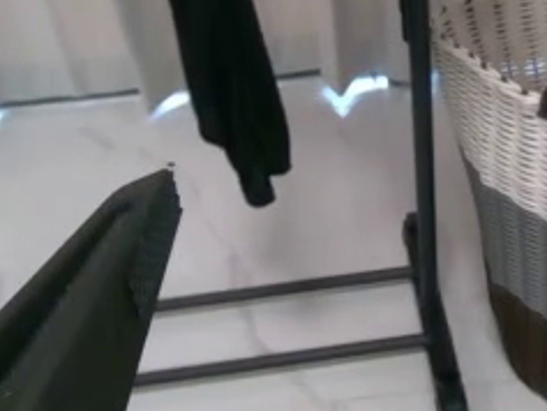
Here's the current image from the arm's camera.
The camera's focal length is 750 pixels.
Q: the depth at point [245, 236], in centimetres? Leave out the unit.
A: 129.4
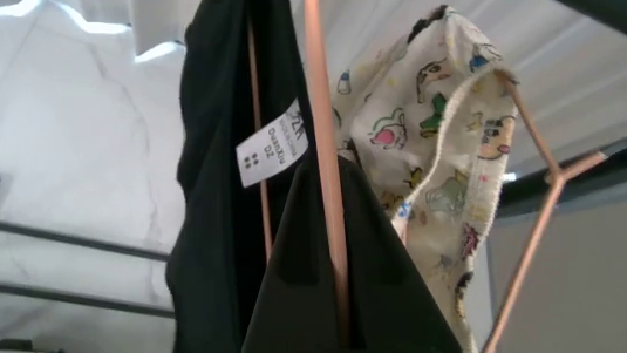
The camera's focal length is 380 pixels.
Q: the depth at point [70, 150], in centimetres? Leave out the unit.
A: 105.5
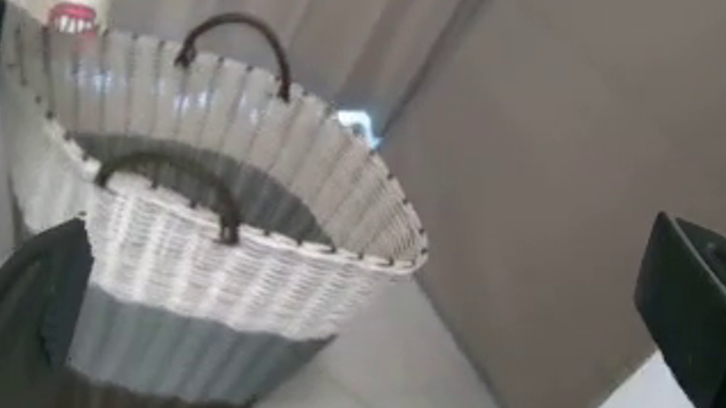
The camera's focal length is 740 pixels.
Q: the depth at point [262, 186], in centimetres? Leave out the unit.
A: 104.7
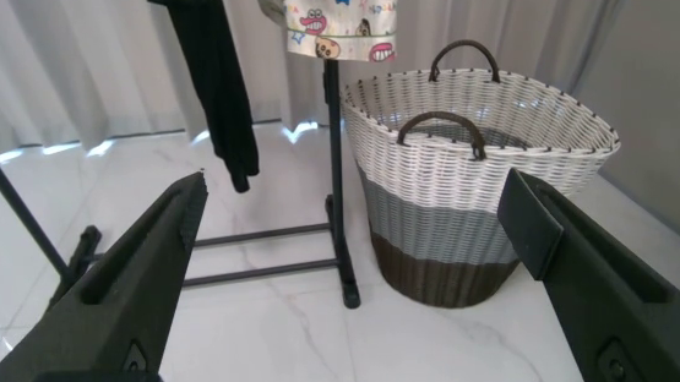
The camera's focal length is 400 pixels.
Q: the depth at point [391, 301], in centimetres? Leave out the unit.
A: 96.2
